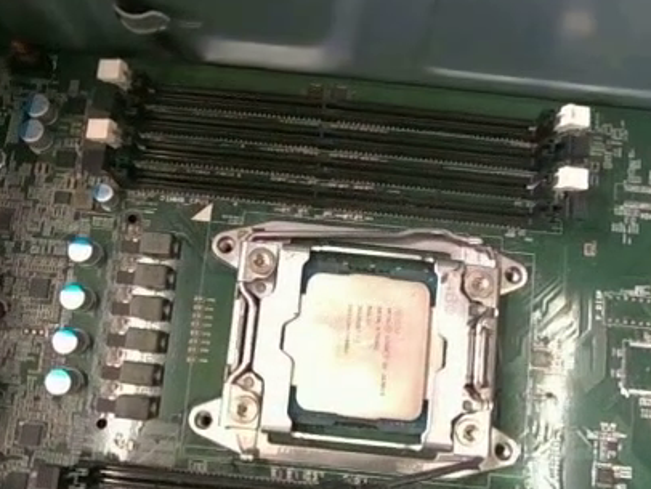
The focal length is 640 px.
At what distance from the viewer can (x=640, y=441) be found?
0.658 ft

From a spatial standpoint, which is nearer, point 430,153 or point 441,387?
point 441,387

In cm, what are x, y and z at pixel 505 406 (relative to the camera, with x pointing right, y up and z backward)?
(5.8, -5.2, -20.2)

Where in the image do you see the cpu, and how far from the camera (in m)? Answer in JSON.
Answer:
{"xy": [359, 343], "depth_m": 0.197}

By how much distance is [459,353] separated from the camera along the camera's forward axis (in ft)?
0.649

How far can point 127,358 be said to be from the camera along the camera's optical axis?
201mm

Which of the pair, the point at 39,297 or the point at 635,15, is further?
the point at 39,297

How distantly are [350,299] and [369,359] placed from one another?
0.065 feet

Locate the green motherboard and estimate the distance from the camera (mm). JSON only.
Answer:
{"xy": [640, 358], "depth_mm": 206}

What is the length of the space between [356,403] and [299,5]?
0.399 ft

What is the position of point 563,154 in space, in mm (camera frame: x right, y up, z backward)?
(76, 29, -204)

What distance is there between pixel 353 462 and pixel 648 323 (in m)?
0.107

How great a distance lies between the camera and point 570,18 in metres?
0.181

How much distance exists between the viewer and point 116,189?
0.209 metres

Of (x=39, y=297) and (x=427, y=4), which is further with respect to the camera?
(x=39, y=297)

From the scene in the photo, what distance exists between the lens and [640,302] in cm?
21.0

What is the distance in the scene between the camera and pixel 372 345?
0.197 m

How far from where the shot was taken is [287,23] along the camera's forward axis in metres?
0.202

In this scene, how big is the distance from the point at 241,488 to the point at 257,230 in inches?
3.20
